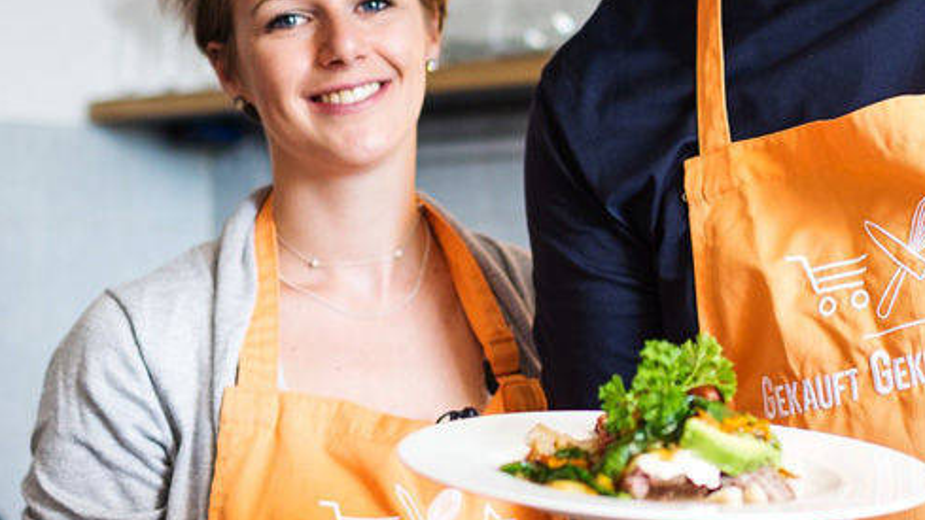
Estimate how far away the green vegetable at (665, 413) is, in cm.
104.9
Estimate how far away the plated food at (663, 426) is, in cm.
103.5
